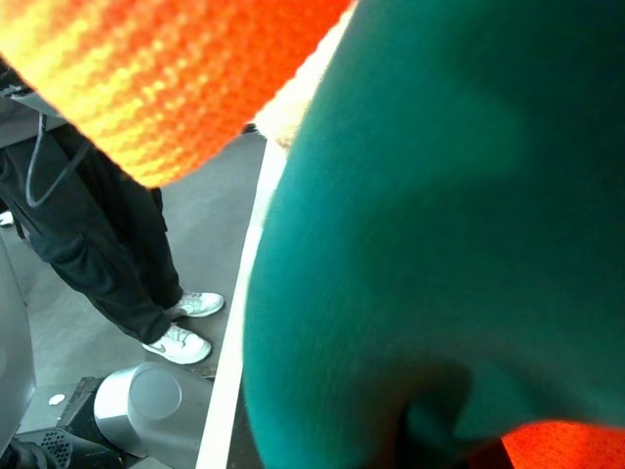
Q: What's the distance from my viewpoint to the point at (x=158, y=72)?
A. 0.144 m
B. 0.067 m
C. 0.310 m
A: B
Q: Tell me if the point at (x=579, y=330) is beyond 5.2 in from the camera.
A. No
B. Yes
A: A
